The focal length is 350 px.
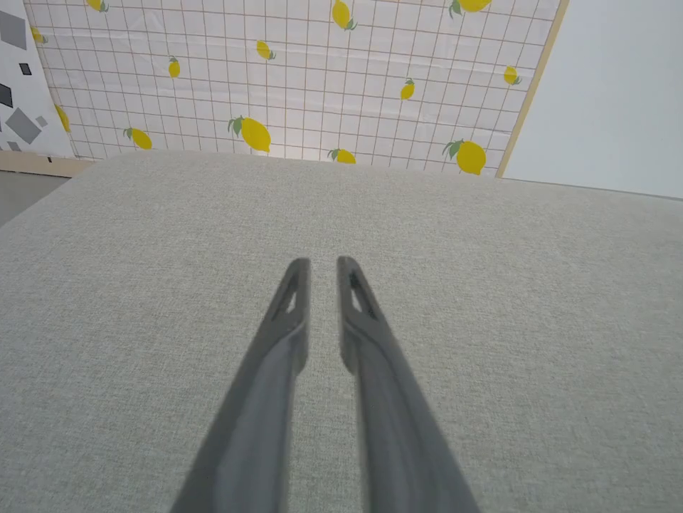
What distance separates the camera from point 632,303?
0.289m

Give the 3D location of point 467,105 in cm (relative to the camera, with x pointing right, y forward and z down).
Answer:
(32.1, 89.9, -38.7)

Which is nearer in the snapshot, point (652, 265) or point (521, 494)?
point (521, 494)

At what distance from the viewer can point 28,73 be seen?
0.846 meters

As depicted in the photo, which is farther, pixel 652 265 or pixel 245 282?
pixel 652 265

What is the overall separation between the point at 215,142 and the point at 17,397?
91.6 centimetres

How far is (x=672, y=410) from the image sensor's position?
0.220 meters

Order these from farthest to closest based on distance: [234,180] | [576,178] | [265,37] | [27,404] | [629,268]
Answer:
[576,178] > [265,37] > [234,180] > [629,268] > [27,404]

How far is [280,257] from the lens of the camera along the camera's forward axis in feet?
0.948

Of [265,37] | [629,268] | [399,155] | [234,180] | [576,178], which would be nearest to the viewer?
[629,268]

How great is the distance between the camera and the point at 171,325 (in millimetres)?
223

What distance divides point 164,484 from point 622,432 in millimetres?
249

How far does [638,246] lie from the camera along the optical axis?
1.190 feet

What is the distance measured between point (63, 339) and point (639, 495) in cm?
34.0

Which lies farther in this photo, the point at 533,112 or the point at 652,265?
the point at 533,112

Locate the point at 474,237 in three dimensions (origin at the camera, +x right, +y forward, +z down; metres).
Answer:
(0.126, 0.341, -0.019)

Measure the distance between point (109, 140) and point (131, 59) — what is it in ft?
0.887

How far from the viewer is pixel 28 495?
0.147 meters

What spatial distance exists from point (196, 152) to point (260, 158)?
9.5 centimetres

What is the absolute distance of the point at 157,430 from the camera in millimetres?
175

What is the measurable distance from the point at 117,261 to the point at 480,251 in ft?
1.025

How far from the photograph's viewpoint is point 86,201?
1.121ft

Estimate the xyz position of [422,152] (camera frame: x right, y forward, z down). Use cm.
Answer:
(22.3, 98.0, -29.2)
